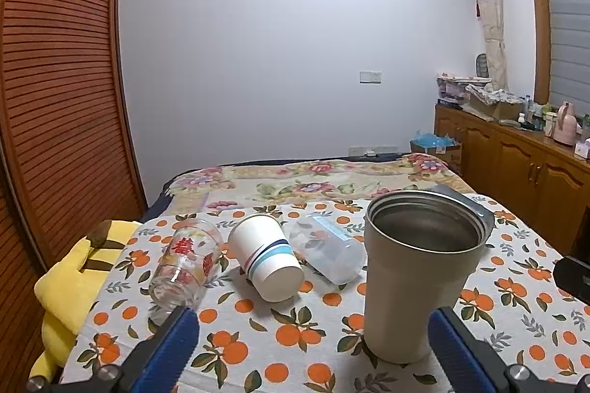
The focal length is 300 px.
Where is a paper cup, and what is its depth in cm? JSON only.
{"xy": [258, 244], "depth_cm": 31.2}
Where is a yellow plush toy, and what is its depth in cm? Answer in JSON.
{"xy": [68, 290], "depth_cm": 39.7}
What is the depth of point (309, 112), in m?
2.142
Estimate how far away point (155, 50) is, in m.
1.676
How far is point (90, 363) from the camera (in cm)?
21.6
